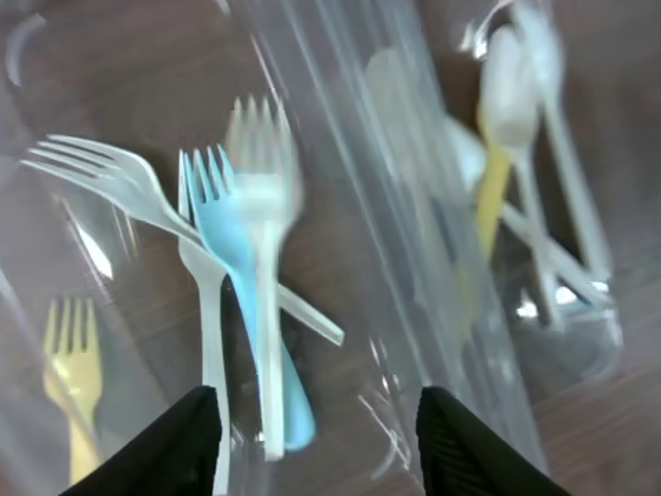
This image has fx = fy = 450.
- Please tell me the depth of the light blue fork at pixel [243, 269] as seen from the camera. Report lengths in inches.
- 8.5 inches
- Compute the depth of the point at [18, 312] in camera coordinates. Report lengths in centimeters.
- 20.5 centimeters
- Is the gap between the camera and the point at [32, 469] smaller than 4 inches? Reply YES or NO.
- NO
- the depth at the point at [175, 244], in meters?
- 0.215 meters
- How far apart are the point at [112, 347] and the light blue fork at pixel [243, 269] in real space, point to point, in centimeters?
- 7.6 centimeters
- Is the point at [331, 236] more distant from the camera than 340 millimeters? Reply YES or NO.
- NO
